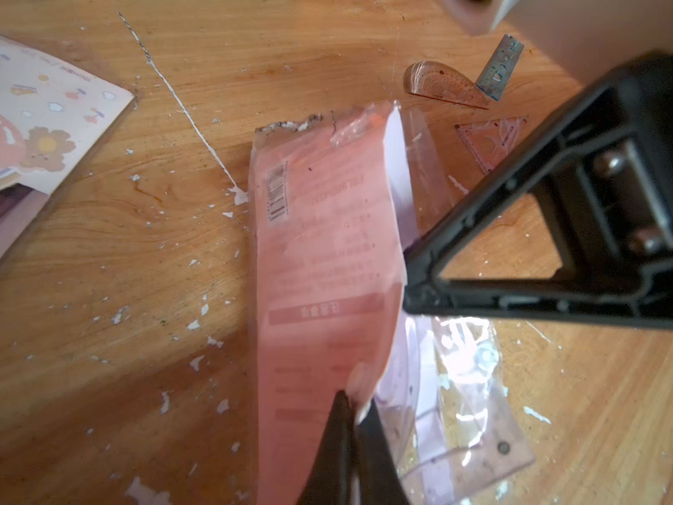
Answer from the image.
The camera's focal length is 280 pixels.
(1) hey which is further back, the spot at (373, 246) or the protractor seen at (441, 85)
Solution: The protractor seen at (441, 85)
(2) hey which is further back, the set square seen at (494, 140) or the spot at (155, 57)
Solution: The set square seen at (494, 140)
(3) hey which is further back, the spot at (508, 109) or the spot at (18, 115)
Solution: The spot at (508, 109)
(4) hey which is further back, the spot at (168, 136) or the spot at (49, 281)
Solution: The spot at (168, 136)
(5) If I'm looking through this camera, how far away is the spot at (81, 354)?
Solution: ~5.2 in
(6) Give the 3D distance separating the spot at (49, 281) and the set square seen at (494, 140).
Solution: ~13.4 in
(7) Between the protractor seen at (441, 85) and the spot at (18, 115), what's the distance?
Solution: ~12.5 in
(8) How far is it from the spot at (373, 246) over to the spot at (155, 57)?
Solution: ~8.6 in
